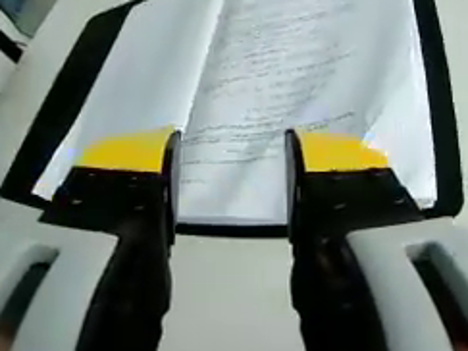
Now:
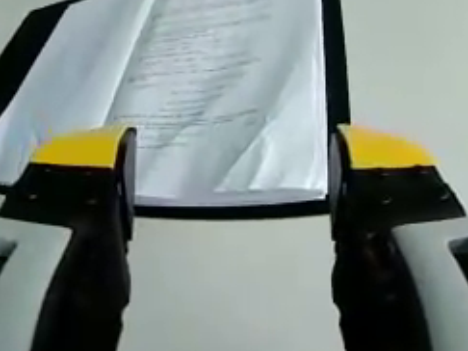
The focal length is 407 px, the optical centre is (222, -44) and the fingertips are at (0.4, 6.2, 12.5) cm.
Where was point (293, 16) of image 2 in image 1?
[381, 3]
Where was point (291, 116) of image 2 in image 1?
[393, 117]
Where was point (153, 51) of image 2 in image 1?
[230, 52]
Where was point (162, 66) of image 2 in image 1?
[242, 69]
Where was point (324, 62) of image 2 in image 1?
[421, 53]
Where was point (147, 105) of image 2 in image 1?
[230, 114]
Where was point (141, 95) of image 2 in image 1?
[222, 103]
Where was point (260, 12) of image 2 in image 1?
[344, 1]
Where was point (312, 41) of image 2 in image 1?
[406, 30]
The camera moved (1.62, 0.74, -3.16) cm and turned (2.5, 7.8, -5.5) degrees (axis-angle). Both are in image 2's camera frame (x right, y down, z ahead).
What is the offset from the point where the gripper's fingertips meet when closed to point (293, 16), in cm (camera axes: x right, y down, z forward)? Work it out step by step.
In image 1: (381, 3)
Lens distortion: too large to triangulate
Estimated depth ≈ 33.4 cm
Right of the camera ≈ 6.0 cm
Down from the camera ≈ 5.0 cm
From the fingertips = (right, down, depth) - fingertips = (6.0, 5.0, 33.4) - (0.4, 6.2, 12.5) = (5.6, -1.2, 20.9) cm
Would the fingertips close on that exact spot? no
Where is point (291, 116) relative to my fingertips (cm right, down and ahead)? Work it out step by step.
In image 1: (393, 117)
Lens distortion: too large to triangulate
Estimated depth ≈ 24.8 cm
Right of the camera ≈ 4.5 cm
Down from the camera ≈ 10.4 cm
From the fingertips = (right, down, depth) - fingertips = (4.5, 10.4, 24.8) - (0.4, 6.2, 12.5) = (4.1, 4.2, 12.3) cm
Would the fingertips close on that exact spot? no
